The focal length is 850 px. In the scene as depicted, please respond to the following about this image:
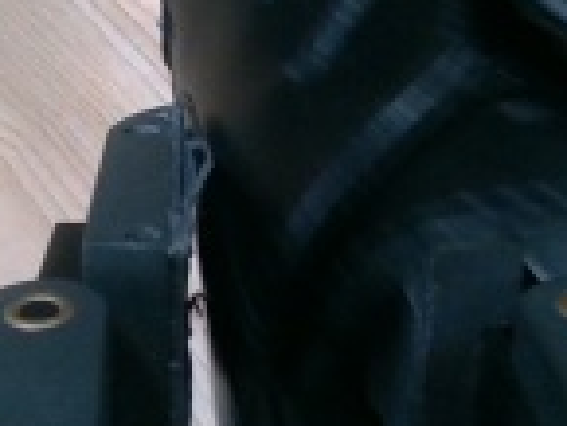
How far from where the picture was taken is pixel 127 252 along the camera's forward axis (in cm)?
7.5

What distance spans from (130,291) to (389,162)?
2.9 centimetres

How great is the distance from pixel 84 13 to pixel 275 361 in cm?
15.7

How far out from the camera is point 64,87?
0.702 feet

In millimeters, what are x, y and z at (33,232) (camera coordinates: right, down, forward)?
(-62, 5, 205)

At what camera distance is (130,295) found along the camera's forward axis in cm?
7.6

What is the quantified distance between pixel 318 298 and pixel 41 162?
0.466 feet

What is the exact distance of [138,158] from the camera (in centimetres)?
8.9

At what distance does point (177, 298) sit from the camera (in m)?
0.077

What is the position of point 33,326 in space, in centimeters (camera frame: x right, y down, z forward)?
(-2.0, 0.9, 6.8)

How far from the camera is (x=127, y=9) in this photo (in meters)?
0.215

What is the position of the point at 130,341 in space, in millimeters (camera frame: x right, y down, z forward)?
(-14, 11, 76)

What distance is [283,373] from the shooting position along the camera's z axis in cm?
8.6

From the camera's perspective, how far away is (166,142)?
0.091 m

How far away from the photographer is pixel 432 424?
0.080 meters

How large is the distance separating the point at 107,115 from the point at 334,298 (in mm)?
137
